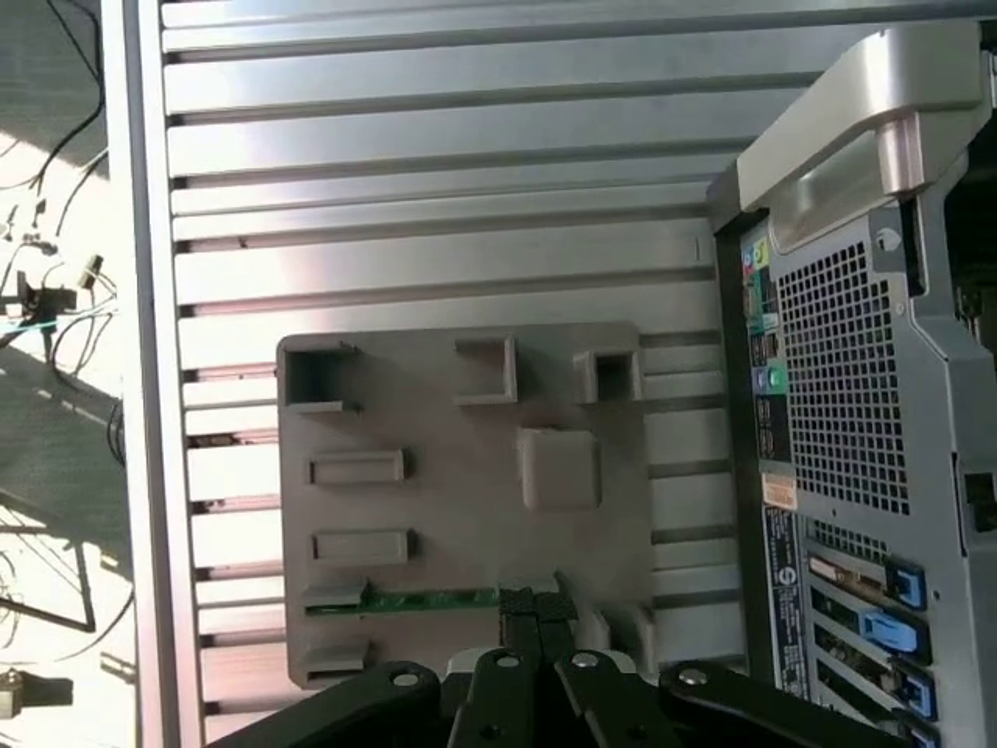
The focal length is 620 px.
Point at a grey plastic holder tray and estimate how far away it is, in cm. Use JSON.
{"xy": [461, 463], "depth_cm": 36.5}
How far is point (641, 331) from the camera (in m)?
0.377
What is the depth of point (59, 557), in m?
1.172
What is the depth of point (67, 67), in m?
1.223
